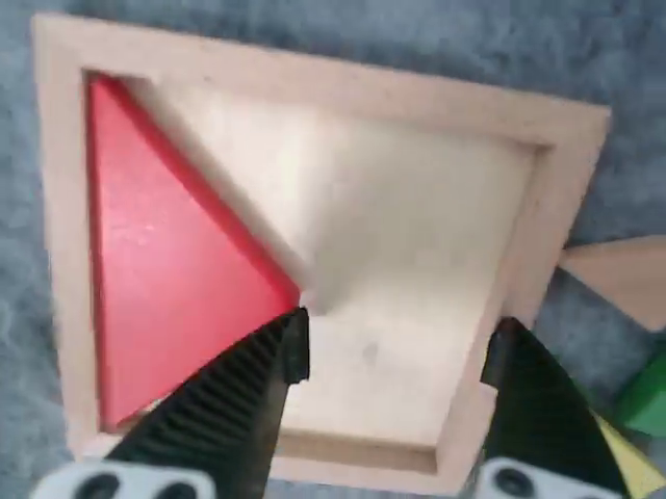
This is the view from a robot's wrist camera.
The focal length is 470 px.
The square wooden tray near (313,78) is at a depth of 4 inches.
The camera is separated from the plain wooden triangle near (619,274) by 5 inches.
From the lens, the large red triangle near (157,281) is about 5 inches away.
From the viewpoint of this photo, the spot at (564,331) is 5 inches away.
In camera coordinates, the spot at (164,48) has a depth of 4 inches.
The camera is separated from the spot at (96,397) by 5 inches.
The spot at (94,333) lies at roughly 5 inches from the camera.
